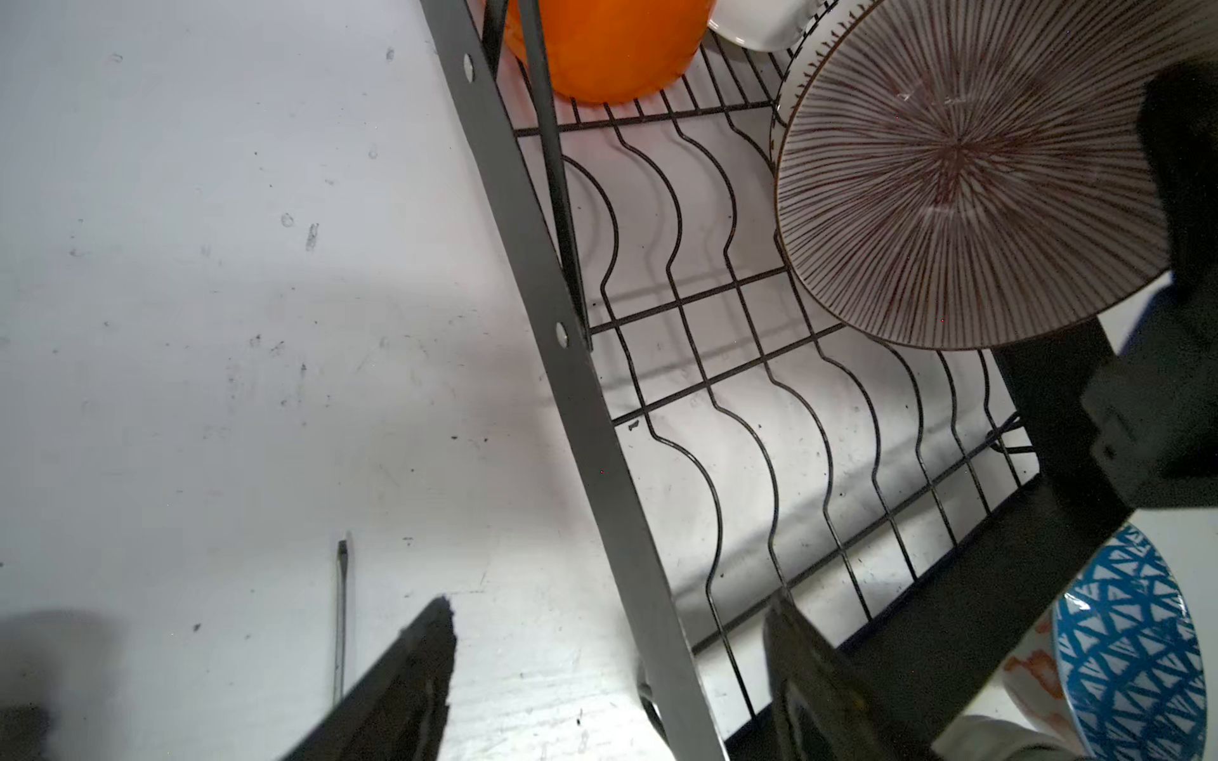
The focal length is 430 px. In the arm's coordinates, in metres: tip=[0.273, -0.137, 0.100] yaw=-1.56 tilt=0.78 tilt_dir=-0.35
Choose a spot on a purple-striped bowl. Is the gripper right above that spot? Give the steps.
Purple-striped bowl: at (962, 178)
Going straight down, the gripper lands at: (528, 559)
Gap right in the picture ≈ 0.146 m
Gap up in the picture ≈ 0.134 m
Picture right, in the arm's axes = (cos(yaw), sin(yaw)) = (cos(-1.56), sin(-1.56)) = (0.011, -1.000)
Picture up, in the arm's axes = (-sin(yaw), cos(yaw)) = (1.000, 0.011)
Move = gap right × picture right + gap up × picture up = 0.146 × (0.011, -1.000) + 0.134 × (1.000, 0.011) = (0.136, -0.145) m
New position = tip + move = (0.273, -0.137) + (0.136, -0.145) = (0.409, -0.282) m
Length of the move = √(0.136² + (-0.145)²) = 0.199 m
Lined up (within 0.02 m)? 0.199 ≥ 0.02, so no
